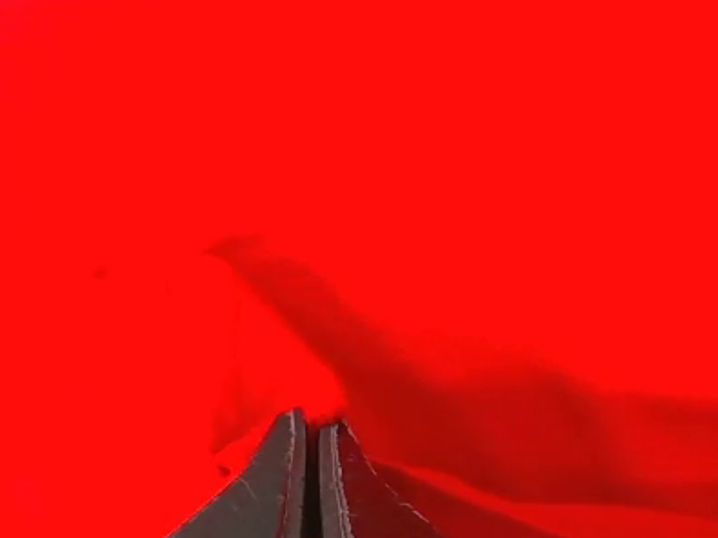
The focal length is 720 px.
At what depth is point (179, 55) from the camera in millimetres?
208

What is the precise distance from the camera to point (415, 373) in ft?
0.63

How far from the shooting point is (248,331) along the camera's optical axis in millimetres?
210

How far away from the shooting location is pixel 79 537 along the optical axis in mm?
248

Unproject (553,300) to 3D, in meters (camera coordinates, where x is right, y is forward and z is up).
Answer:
(0.048, 0.182, -0.008)

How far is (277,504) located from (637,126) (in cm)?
12.8

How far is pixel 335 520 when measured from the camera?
87 millimetres

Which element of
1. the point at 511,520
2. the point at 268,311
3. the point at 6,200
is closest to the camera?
the point at 511,520

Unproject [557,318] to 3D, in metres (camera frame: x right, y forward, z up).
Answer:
(0.049, 0.181, -0.013)

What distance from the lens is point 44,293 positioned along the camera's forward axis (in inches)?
9.38

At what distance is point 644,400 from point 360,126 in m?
0.10

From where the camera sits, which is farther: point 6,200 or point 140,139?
point 6,200

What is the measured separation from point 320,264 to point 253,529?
12.1 cm

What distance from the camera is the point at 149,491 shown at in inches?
9.25

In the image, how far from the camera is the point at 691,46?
16.8 cm

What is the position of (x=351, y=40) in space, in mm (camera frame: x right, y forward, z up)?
(-2, 192, 58)

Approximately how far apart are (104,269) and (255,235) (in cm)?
5.8

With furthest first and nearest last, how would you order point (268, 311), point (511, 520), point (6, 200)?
point (6, 200), point (268, 311), point (511, 520)

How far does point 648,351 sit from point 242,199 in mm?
115

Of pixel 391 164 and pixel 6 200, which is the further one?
pixel 6 200

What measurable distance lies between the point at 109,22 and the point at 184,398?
0.12 meters

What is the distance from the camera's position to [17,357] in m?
0.25
